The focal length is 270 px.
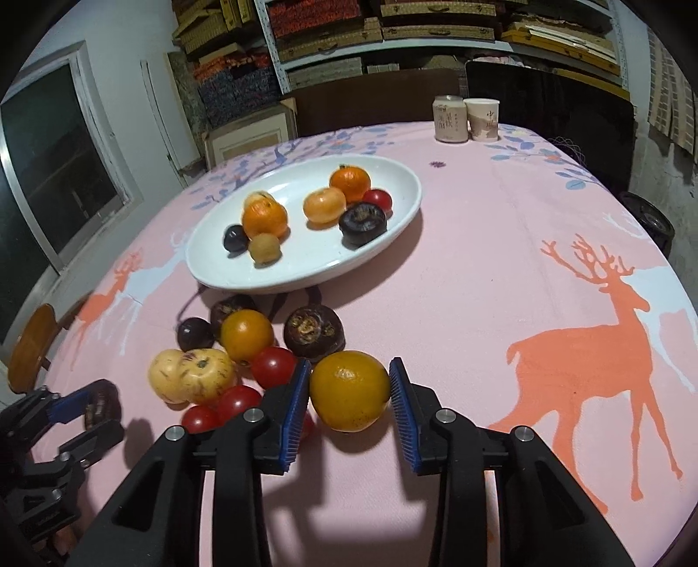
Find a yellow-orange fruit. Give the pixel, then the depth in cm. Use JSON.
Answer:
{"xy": [349, 391], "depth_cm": 11.0}

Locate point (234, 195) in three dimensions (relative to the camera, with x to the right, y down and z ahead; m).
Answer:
(-0.160, -0.141, 0.328)

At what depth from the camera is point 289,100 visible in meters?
1.088

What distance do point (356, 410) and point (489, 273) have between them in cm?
15.2

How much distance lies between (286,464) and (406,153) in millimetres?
464

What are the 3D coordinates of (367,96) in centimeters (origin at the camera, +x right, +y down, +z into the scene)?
(8.1, -97.8, 103.7)

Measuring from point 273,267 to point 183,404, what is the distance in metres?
0.143

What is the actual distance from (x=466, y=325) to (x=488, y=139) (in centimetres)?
43.9

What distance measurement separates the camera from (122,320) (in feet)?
0.817

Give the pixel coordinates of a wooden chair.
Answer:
(31, 349)

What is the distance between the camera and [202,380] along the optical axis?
138 mm

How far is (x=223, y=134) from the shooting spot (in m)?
1.241

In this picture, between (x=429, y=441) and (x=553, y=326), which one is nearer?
(x=429, y=441)

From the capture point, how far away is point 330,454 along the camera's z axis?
0.128 meters

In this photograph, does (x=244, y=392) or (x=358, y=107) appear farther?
(x=358, y=107)

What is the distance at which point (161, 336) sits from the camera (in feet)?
0.719

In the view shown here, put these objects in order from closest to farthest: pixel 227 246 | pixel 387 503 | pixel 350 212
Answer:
pixel 387 503, pixel 350 212, pixel 227 246

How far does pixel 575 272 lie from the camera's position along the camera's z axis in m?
0.169

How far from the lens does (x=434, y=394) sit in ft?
0.304
